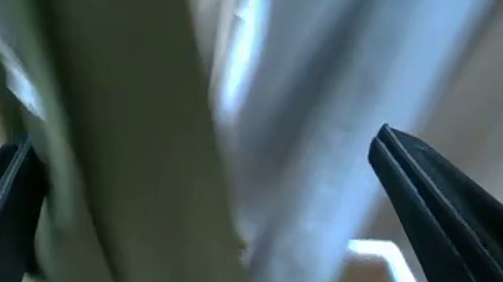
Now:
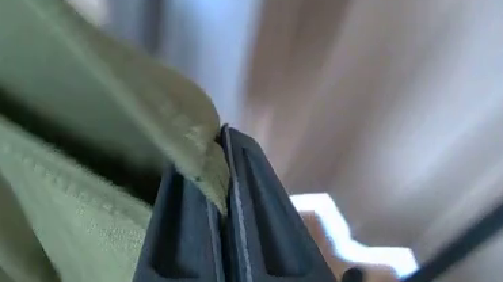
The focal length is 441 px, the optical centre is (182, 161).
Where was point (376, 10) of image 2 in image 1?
[498, 62]
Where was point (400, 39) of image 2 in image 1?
out of view
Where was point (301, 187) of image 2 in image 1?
[373, 233]
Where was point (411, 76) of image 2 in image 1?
out of view
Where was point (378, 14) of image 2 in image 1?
[501, 66]
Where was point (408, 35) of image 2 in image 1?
out of view
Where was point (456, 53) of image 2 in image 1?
out of view
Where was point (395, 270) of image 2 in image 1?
out of view
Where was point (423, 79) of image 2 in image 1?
out of view
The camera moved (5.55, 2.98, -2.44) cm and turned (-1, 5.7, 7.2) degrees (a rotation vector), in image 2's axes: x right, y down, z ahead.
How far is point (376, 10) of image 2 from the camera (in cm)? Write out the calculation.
In image 1: (498, 62)
Lens distortion: too large to triangulate
Depth: about 61.6 cm
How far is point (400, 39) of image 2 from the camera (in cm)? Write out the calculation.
In image 1: out of view, so can't triangulate
Depth: about 62.0 cm
